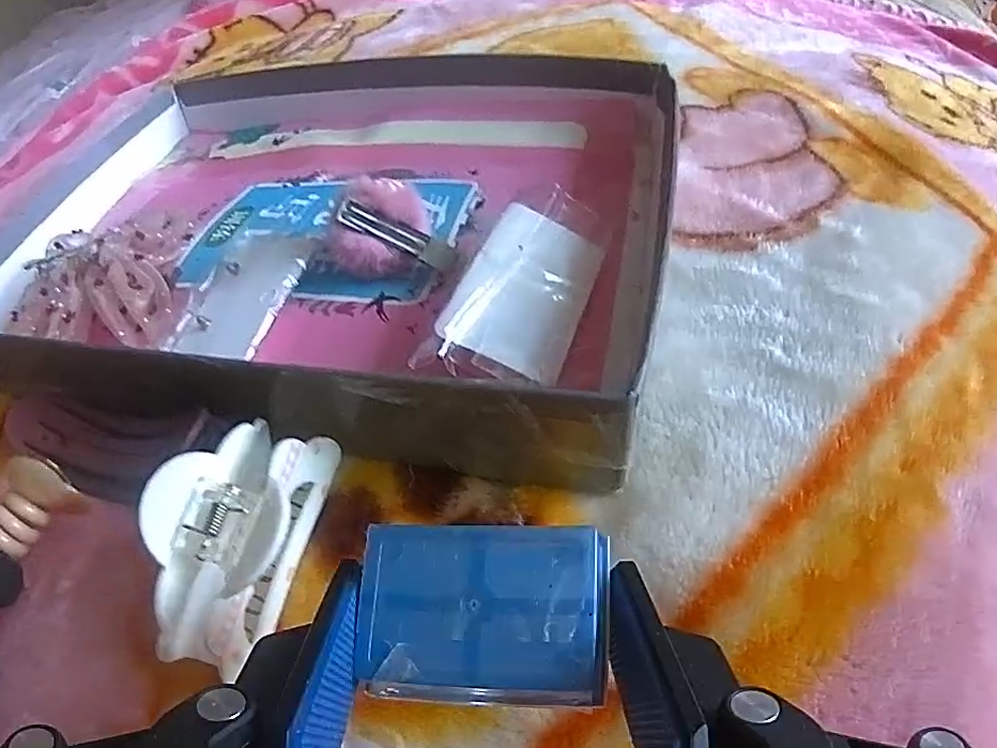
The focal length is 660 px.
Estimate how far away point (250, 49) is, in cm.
49.3
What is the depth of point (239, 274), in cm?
24.0
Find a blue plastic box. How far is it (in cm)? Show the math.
Position in the image: (482, 609)
Edges: (357, 612), (605, 617)
Apparent size = √((605 - 357)² + (617 - 612)²) = 248 px
Actual size ≈ 4.2 cm
Depth = focal length · actual size / apparent size = 660 · 4.2 / 248 = 11.2 cm
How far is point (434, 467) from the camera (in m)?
0.187
